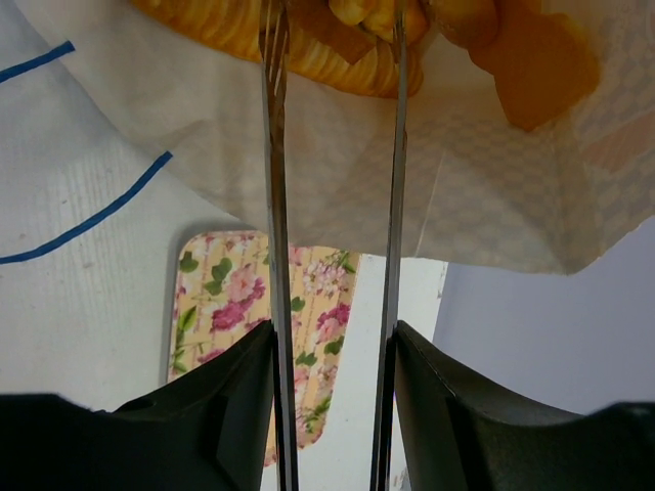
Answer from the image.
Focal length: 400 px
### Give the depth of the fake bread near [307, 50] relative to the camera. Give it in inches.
around 11.8 inches

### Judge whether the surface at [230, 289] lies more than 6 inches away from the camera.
yes

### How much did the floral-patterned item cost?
The photo can't show what it cost.

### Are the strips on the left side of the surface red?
No, they are blue.

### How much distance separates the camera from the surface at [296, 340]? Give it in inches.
around 17.9 inches

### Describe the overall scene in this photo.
A gripper with black mounts and two long metal prongs reaches toward some golden-brown, bread-like items lying on a sheet of pale paper. Below the paper is a flat item with a pink floral pattern on a whitish surface. Two blue strips mark the surface on the left.

